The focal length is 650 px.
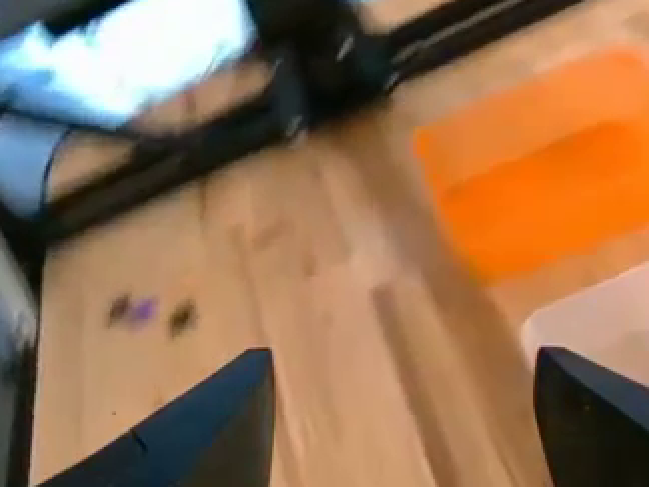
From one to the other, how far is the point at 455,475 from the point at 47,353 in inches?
16.03

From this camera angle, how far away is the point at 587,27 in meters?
0.61

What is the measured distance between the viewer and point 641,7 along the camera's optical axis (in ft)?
1.98

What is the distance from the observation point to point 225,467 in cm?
7.5

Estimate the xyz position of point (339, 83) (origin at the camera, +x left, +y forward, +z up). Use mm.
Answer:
(-16, 644, 157)

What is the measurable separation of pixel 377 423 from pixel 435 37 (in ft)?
1.34

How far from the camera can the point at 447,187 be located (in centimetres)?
55.2

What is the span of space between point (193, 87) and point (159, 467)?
78.9 cm

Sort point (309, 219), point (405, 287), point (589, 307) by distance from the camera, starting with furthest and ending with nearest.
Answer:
point (309, 219) → point (405, 287) → point (589, 307)

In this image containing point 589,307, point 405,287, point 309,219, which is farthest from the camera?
point 309,219

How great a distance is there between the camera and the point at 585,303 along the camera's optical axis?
1.263ft

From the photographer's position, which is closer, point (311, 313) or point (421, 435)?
point (421, 435)

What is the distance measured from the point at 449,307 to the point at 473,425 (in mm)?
95

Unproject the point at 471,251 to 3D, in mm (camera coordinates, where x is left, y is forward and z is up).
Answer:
(-103, 448, -6)

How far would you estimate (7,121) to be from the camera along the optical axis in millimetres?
598

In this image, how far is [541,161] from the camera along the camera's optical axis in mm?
534

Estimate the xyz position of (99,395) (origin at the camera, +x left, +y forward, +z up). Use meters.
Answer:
(0.193, 0.563, -0.132)

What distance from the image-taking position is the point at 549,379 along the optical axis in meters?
0.10

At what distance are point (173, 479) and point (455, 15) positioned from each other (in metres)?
0.68

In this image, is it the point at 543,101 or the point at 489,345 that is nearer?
the point at 489,345

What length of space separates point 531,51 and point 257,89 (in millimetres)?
305

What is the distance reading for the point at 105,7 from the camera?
958 mm

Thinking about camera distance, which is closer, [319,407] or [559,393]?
[559,393]
